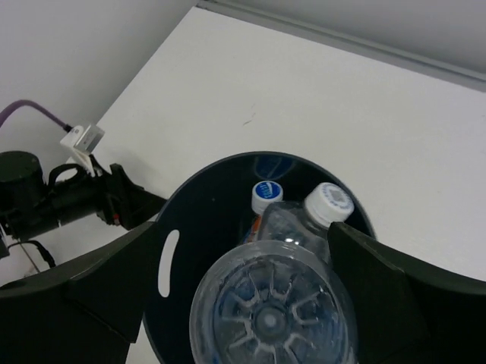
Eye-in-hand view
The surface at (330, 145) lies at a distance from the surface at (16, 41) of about 26 in.
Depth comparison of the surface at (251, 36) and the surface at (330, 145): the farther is the surface at (251, 36).
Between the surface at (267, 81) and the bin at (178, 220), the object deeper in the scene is the surface at (267, 81).
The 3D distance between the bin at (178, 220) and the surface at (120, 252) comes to 7 in.
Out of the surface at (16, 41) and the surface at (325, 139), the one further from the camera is the surface at (16, 41).
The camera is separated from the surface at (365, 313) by 4 in.
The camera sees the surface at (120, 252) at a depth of 4 in.
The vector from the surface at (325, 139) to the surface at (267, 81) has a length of 7 in.
